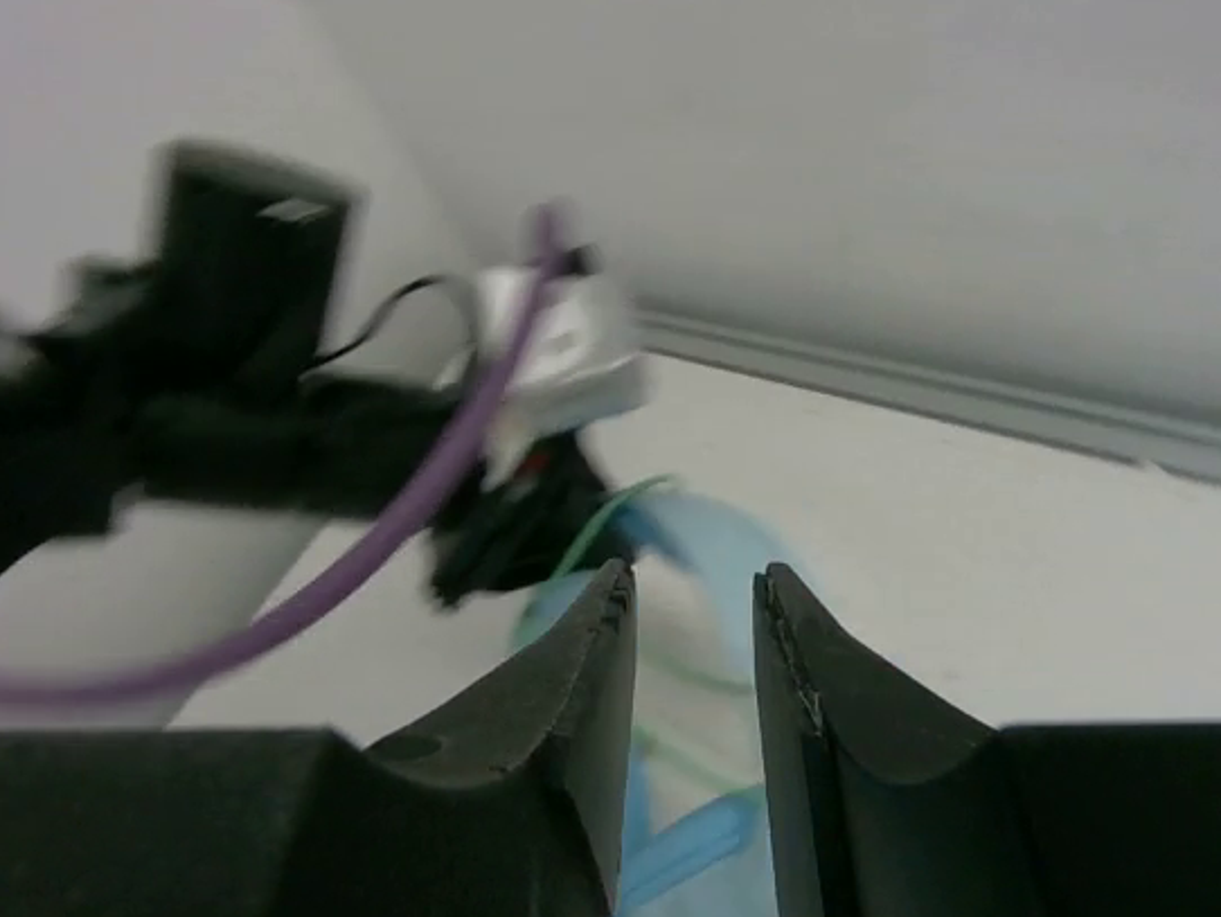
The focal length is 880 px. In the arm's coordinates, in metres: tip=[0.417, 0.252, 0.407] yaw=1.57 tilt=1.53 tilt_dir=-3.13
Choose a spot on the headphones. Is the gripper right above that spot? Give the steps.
Headphones: at (679, 855)
Where the gripper would land: below the picture
Offset right in the picture ≈ -0.063 m
Offset up in the picture ≈ 0.011 m
Picture right, in the arm's axes = (cos(yaw), sin(yaw)) = (cos(1.57), sin(1.57)) = (0.001, 1.000)
Picture up, in the arm's axes = (-sin(yaw), cos(yaw)) = (-1.000, 0.001)
Move = offset right × picture right + offset up × picture up = -0.063 × (0.001, 1.000) + 0.011 × (-1.000, 0.001) = (-0.011, -0.063) m
New position = tip + move = (0.417, 0.252) + (-0.011, -0.063) = (0.406, 0.189) m
Distance to move = √((-0.011)² + (-0.063)²) = 0.064 m
Lined up (within 0.02 m)? 0.064 ≥ 0.02, so no
